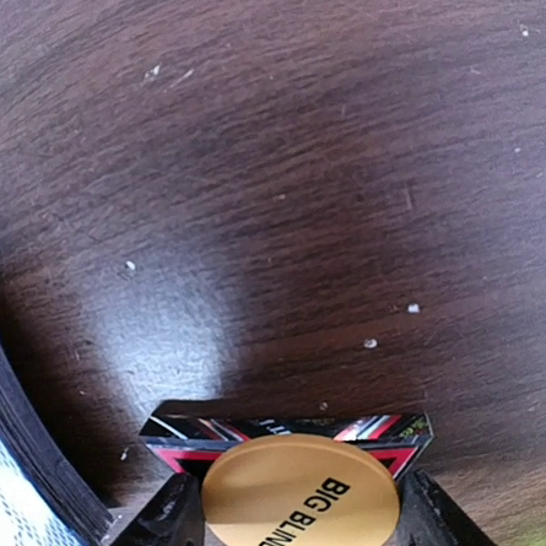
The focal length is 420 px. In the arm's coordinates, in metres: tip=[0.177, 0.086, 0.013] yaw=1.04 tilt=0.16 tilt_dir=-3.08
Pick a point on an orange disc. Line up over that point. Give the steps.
Orange disc: at (296, 501)
Spot straight below the gripper: (299, 493)
Offset right in the picture ≈ 0.001 m
Offset up in the picture ≈ 0.005 m
Picture right, in the arm's axes = (cos(yaw), sin(yaw)) = (cos(1.04), sin(1.04)) = (0.506, 0.862)
Picture up, in the arm's axes = (-sin(yaw), cos(yaw)) = (-0.862, 0.506)
Move = offset right × picture right + offset up × picture up = 0.001 × (0.506, 0.862) + 0.005 × (-0.862, 0.506) = (-0.004, 0.003) m
Goal = tip + move = (0.177, 0.086) + (-0.004, 0.003) = (0.173, 0.089) m
Length of the move = √((-0.004)² + 0.003²) = 0.005 m
Lined up before the move (within 0.02 m)? 0.005 < 0.02, so yes
